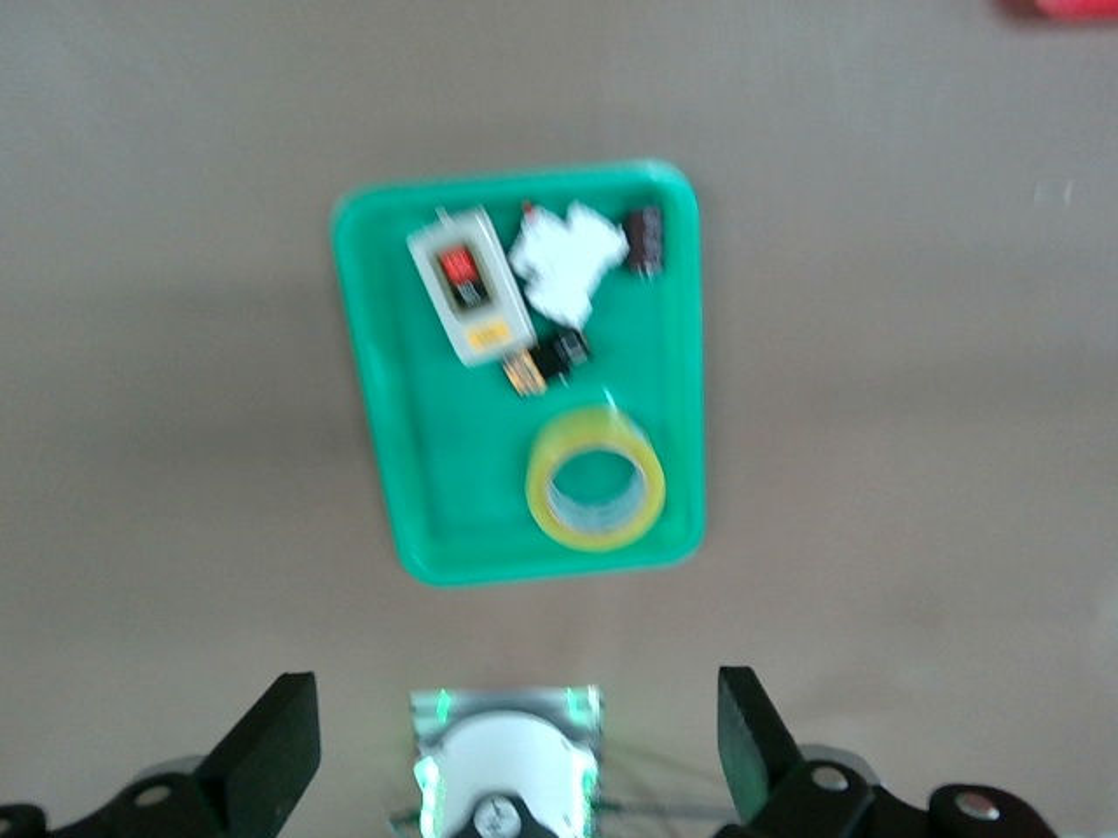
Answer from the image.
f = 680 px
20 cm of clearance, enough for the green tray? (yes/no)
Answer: no
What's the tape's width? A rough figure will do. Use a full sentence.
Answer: The true width of the tape is 11 cm.
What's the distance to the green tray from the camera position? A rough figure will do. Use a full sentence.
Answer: The distance between the lens and the green tray is 57 cm.
